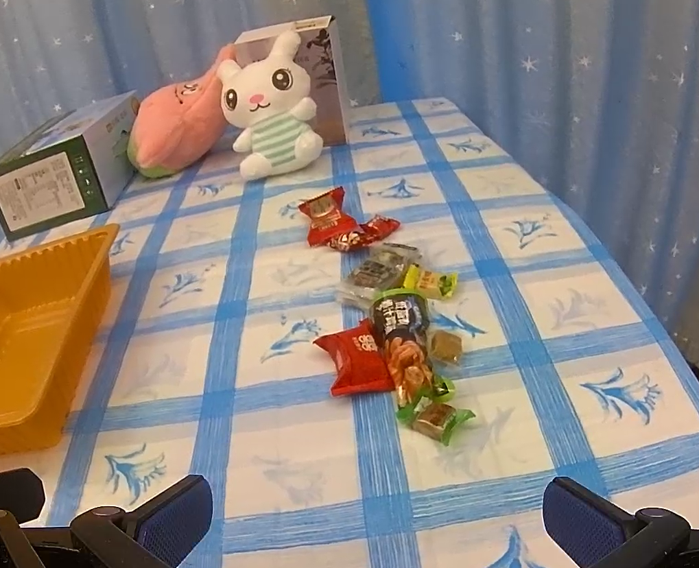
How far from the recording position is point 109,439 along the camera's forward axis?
14.19 inches

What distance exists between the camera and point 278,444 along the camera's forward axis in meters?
0.336

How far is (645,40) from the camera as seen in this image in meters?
0.743

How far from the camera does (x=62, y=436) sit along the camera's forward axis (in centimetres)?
36.8

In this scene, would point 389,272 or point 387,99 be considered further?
point 387,99

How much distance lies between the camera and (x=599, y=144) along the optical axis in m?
0.849

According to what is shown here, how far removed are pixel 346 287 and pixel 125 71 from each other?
33.76 inches

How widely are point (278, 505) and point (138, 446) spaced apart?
5.06 inches

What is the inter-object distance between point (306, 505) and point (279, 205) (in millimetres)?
396

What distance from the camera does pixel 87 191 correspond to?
686mm

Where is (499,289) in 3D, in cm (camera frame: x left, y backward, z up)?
(-12.9, -43.3, -0.3)

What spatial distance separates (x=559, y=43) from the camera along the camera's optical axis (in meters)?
0.773

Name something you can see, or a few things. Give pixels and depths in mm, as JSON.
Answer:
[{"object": "plush rabbit", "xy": [273, 107], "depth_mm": 634}, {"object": "orange tray", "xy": [2, 350], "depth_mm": 480}, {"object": "table", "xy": [551, 309], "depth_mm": 401}]

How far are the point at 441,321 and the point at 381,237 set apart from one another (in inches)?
5.04

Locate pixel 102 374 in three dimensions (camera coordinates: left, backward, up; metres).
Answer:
(0.225, -0.424, -0.076)

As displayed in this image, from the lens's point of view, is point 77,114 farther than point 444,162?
Yes

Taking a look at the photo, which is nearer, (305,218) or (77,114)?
(305,218)

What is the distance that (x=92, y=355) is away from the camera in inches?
17.68
